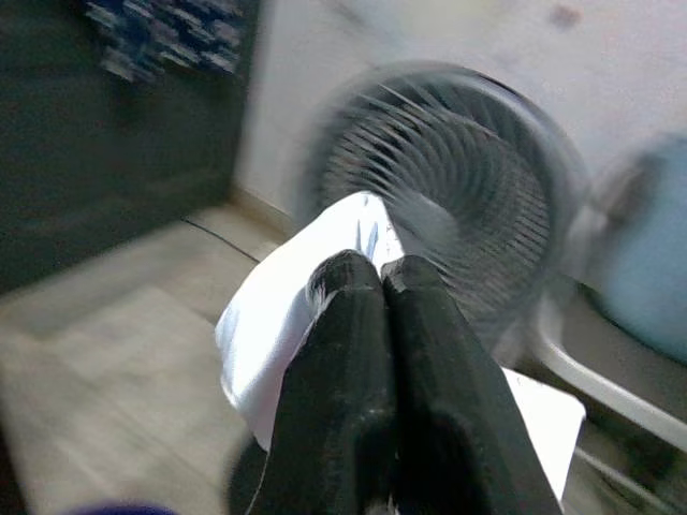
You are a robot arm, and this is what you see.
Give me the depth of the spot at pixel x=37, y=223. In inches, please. 38 inches
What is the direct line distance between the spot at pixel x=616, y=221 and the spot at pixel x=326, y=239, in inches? 38 inches
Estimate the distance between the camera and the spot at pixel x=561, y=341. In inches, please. 30 inches
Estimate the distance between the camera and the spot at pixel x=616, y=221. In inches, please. 35 inches
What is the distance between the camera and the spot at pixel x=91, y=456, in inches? 32 inches
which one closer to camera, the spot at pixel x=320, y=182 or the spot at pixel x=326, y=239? the spot at pixel x=326, y=239
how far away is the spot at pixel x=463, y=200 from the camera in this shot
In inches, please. 14 inches
